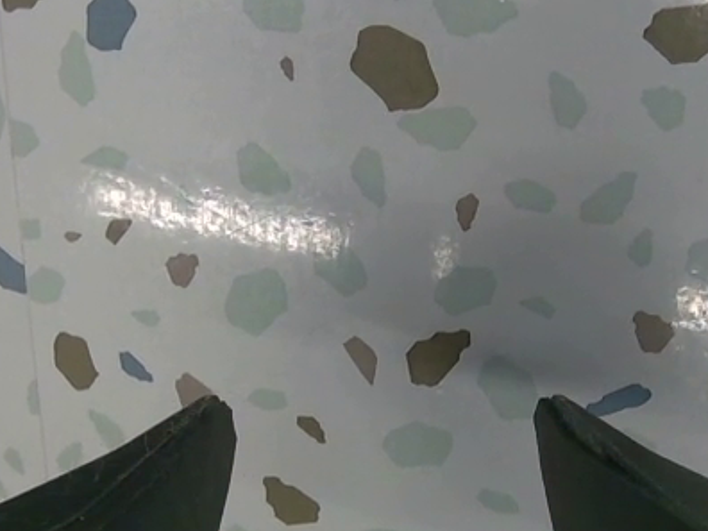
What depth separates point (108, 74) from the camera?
180mm

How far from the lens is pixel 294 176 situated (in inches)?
6.87

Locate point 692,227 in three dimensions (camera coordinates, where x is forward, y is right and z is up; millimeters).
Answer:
(151, 74, 8)

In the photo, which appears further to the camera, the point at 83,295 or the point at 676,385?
the point at 83,295

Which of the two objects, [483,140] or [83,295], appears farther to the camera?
[83,295]

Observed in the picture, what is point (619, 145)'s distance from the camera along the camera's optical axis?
5.92 inches

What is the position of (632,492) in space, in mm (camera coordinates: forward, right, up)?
(89, 37, -30)

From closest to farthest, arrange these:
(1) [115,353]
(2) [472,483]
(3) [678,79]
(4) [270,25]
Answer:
(3) [678,79]
(4) [270,25]
(2) [472,483]
(1) [115,353]

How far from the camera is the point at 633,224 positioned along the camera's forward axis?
15.4 centimetres

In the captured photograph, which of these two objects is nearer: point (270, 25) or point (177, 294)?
point (270, 25)

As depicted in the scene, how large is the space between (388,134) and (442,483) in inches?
3.74

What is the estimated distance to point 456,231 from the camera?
167mm

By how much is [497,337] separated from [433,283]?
0.021 metres

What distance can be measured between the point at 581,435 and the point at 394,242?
7.3 centimetres

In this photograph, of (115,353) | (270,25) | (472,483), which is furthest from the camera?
(115,353)

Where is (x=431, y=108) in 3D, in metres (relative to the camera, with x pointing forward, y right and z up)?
(0.160, 0.017, 0.035)

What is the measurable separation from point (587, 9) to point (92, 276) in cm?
14.5

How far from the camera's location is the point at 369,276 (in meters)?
0.177

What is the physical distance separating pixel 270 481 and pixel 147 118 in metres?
0.107

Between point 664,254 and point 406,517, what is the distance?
102 millimetres

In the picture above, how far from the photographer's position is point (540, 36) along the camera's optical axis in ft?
0.487

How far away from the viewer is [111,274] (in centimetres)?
19.9

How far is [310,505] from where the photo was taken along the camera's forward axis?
20.5 cm
